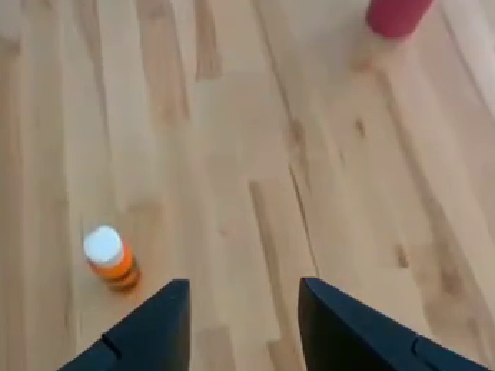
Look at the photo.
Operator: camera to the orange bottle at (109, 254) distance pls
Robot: The camera is 33.4cm from the orange bottle at (109, 254).
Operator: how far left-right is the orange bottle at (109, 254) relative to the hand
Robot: Close to 8.3cm to the left.
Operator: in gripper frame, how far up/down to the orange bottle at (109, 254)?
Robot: In the gripper's own frame, the vertical correction needed to align with the orange bottle at (109, 254) is 8.3cm down.
